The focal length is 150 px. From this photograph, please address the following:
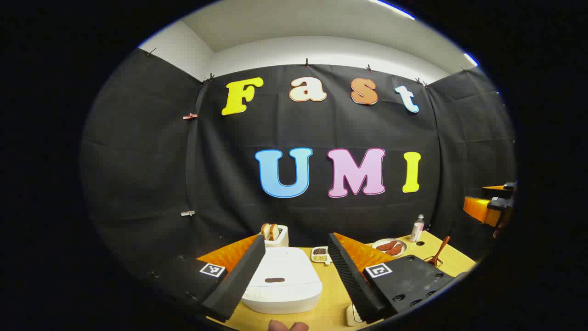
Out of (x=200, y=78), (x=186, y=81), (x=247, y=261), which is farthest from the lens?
(x=200, y=78)

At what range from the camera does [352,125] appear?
77.3 centimetres

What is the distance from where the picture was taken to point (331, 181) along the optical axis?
0.783 m

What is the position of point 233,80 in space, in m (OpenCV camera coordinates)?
(-0.449, -0.744, 0.838)

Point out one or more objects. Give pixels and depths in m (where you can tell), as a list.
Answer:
- small dish (320, 254): 0.620 m
- pale wooden table (330, 308)
- bottle (417, 228)
- brown wooden spoon (435, 258)
- closed white rounded rice cooker (282, 280)
- toaster (282, 237): 0.616 m

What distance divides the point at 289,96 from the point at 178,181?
92.6 centimetres

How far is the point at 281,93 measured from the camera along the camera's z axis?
0.816 meters

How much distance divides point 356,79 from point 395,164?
68.2cm

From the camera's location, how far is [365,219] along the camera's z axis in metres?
0.756

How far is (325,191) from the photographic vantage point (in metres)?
0.782

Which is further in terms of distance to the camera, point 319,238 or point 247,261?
point 319,238

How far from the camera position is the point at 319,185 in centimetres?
78.5

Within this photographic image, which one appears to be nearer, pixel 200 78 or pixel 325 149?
pixel 325 149

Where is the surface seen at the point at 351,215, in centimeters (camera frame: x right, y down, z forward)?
(33.3, 31.1, 76.4)

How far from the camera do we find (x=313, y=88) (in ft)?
2.620

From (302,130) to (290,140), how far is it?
95mm

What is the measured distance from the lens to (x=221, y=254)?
87 millimetres

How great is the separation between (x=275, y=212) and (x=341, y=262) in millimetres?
754
